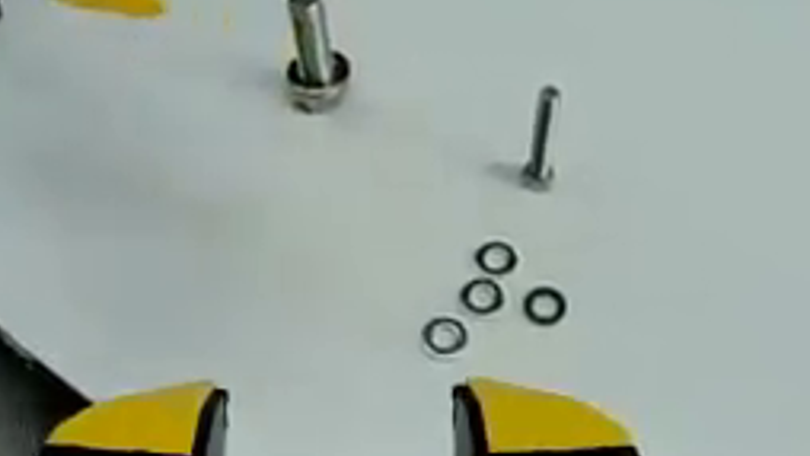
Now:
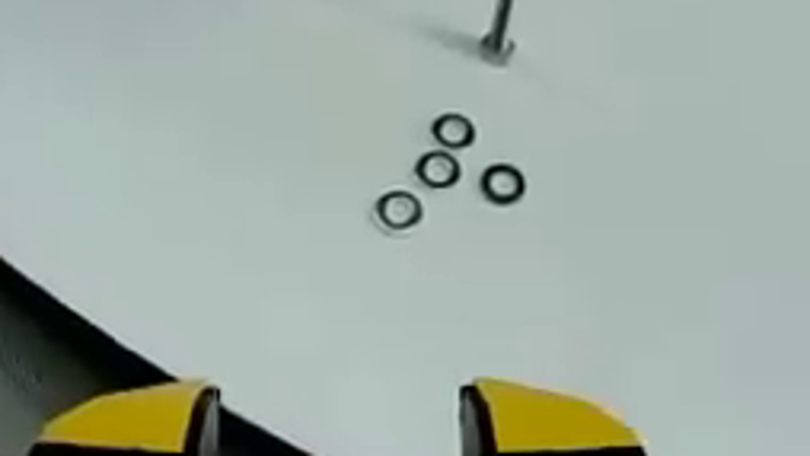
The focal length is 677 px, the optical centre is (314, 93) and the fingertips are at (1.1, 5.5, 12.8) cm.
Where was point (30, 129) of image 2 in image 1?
[89, 259]
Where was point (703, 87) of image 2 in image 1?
[739, 194]
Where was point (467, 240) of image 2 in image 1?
[511, 361]
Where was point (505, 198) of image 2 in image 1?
[547, 319]
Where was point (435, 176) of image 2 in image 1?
[479, 303]
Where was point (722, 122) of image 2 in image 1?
[759, 226]
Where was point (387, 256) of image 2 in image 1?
[433, 380]
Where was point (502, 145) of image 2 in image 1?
[543, 269]
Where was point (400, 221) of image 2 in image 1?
[446, 346]
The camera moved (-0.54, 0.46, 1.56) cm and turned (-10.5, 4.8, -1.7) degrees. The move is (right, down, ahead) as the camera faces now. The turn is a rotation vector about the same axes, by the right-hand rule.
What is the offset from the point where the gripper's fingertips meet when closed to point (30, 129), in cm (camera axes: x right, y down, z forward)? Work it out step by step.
Same point in image 1: (89, 259)
Lens distortion: too large to triangulate
Estimated depth: about 30.4 cm
Right of the camera: about -13.7 cm
Down from the camera: about 1.7 cm
From the fingertips = (right, down, depth) - fingertips = (-13.7, 1.7, 30.4) - (1.1, 5.5, 12.8) = (-14.8, -3.8, 17.6) cm
Between the fingers? no
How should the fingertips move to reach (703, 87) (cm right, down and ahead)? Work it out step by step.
Same point in image 1: (739, 194)
Lens distortion: too large to triangulate
Estimated depth: about 29.6 cm
Right of the camera: about 19.2 cm
Down from the camera: about -0.3 cm
From the fingertips = (right, down, depth) - fingertips = (19.2, -0.3, 29.6) - (1.1, 5.5, 12.8) = (18.1, -5.8, 16.8) cm
Between the fingers? no
